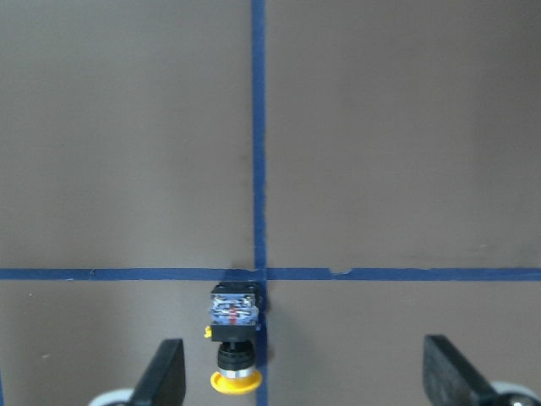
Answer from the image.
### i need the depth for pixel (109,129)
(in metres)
0.342m

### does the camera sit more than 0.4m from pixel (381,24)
no

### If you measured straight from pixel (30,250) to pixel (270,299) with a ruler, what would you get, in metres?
0.230m

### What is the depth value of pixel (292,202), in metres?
0.339m

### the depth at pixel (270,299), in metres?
0.355m

